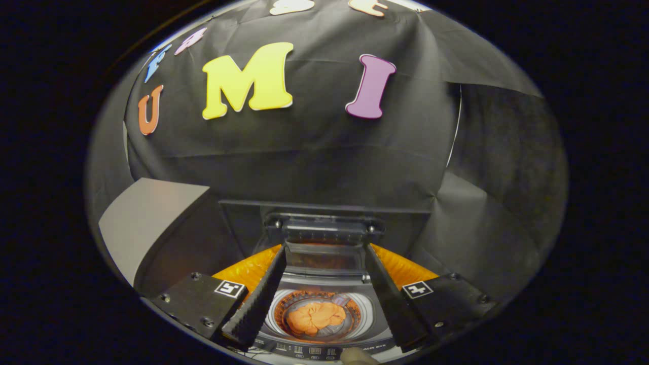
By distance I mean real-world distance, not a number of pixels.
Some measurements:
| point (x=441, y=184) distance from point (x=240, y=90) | 81.6 cm |
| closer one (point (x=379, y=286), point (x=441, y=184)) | point (x=379, y=286) |
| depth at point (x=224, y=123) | 45.7 cm |
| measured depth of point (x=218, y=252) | 27.3 cm |
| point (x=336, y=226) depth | 22.1 cm |
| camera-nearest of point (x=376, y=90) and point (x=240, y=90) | point (x=240, y=90) |
